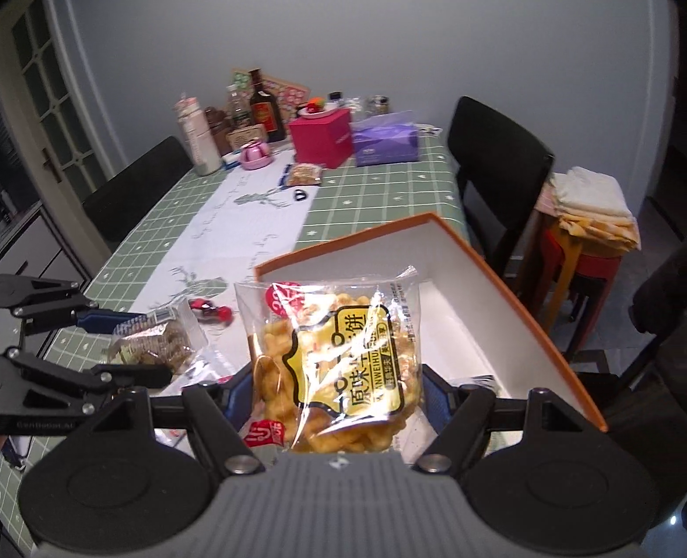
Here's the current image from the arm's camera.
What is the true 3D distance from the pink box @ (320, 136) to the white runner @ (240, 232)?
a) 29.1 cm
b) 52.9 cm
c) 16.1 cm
a
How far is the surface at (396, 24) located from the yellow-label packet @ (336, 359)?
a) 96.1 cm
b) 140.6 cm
a
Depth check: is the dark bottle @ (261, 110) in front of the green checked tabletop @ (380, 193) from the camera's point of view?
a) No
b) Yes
a
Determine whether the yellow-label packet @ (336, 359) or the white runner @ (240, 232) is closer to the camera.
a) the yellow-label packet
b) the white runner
a
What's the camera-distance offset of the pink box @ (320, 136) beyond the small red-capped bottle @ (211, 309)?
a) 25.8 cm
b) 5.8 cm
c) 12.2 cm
a
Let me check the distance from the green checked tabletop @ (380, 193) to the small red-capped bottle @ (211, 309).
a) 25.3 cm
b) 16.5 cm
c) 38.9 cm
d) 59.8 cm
c
